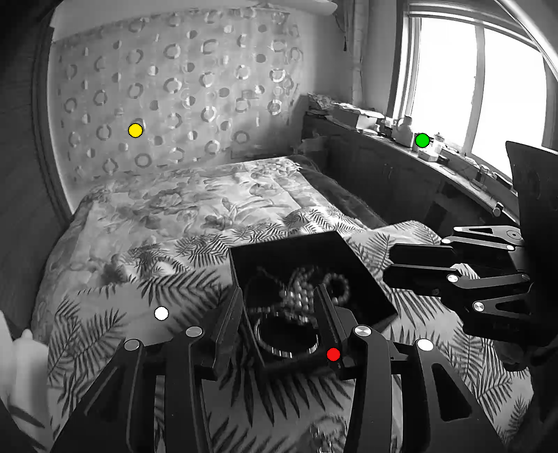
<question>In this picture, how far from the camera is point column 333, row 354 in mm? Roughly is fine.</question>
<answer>About 72 millimeters.</answer>
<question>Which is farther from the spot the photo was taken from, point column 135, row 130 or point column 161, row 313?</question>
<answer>Point column 135, row 130.</answer>
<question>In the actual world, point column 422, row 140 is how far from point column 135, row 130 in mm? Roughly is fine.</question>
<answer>About 2246 millimeters.</answer>
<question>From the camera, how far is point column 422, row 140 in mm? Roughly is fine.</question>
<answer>About 1168 millimeters.</answer>
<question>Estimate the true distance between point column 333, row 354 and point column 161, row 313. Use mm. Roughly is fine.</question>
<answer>About 204 millimeters.</answer>
